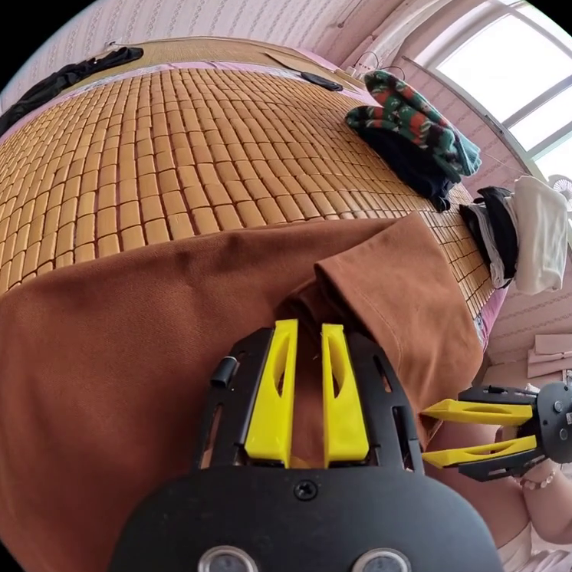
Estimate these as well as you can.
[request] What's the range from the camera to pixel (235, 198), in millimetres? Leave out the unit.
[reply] 237
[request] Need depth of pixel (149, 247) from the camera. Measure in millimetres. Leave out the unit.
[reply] 162
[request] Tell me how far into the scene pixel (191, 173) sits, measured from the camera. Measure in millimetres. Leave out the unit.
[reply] 235
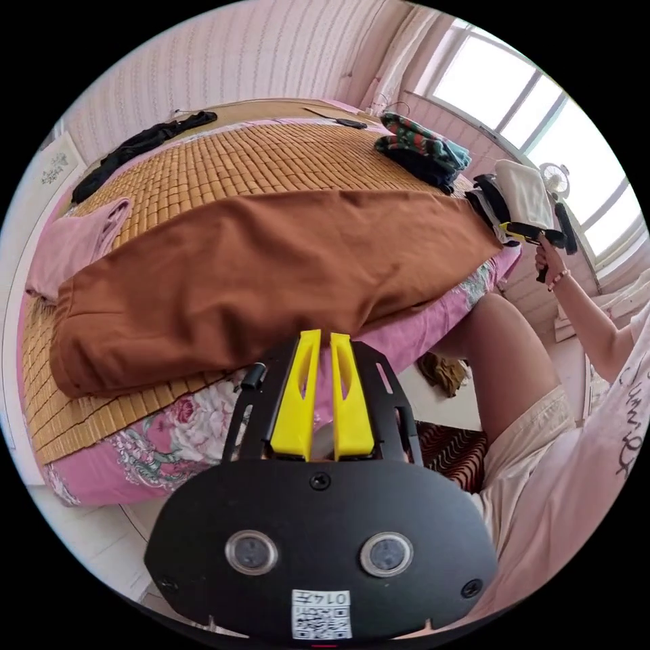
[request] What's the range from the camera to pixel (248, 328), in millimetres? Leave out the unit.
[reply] 198
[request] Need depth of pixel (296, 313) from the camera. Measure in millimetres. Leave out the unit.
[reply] 218
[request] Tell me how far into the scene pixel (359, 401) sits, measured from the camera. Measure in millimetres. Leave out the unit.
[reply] 77
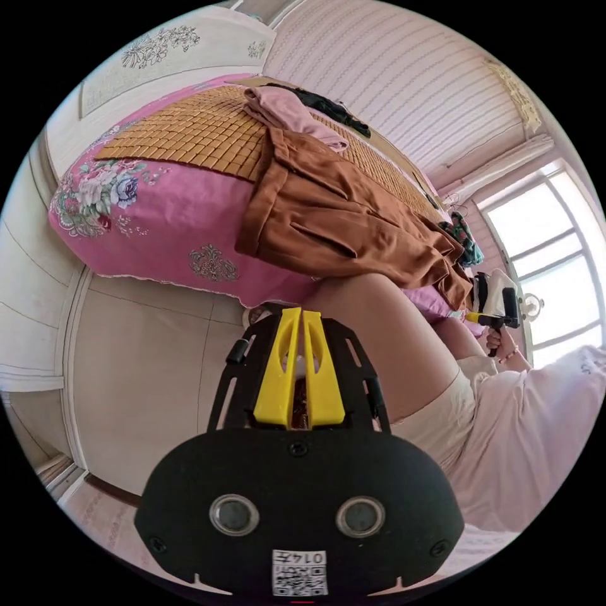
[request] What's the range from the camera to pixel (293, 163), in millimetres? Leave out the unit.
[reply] 290
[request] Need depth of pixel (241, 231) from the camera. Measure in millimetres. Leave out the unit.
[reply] 240
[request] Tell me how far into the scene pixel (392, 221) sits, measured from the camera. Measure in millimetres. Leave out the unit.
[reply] 408
